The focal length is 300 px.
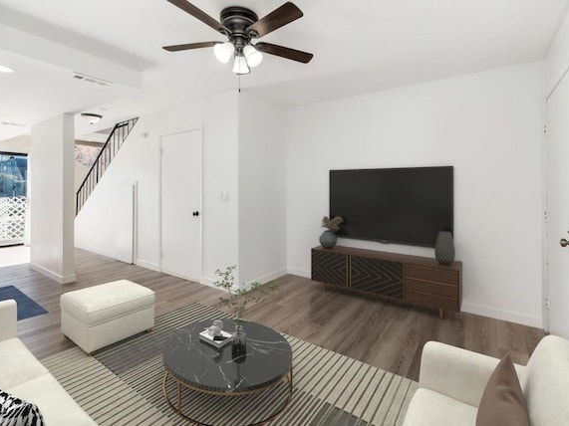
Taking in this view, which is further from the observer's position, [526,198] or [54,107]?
[54,107]

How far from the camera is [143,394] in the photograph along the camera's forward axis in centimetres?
202

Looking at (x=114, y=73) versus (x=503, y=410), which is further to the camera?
(x=114, y=73)

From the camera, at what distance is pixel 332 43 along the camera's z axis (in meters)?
2.70

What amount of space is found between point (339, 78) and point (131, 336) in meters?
3.44

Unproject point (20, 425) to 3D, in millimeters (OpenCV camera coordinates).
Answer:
(-817, 659, 954)

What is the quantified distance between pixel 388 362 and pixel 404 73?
2.93 metres

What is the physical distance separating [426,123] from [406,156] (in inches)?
17.0

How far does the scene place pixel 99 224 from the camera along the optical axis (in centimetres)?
638

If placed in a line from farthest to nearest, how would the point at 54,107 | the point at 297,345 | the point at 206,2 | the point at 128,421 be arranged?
the point at 54,107, the point at 297,345, the point at 206,2, the point at 128,421

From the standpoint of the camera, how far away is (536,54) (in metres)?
2.85

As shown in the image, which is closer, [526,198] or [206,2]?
[206,2]

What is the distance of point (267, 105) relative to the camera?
447 centimetres

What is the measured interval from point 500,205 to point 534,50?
1.48 meters

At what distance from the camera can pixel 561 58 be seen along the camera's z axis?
2.29m

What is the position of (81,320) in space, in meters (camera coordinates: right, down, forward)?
(-1.66, 0.88, 2.51)

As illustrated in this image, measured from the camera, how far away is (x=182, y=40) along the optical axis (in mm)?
2659

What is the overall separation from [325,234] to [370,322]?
1.31 m

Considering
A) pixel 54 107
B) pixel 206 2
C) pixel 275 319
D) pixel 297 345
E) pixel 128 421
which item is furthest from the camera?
pixel 54 107

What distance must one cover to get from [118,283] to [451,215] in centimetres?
359

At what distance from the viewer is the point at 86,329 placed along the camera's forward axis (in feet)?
8.08

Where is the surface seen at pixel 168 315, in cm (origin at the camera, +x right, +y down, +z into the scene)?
(-125, 110, 330)

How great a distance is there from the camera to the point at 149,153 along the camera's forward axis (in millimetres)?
5141
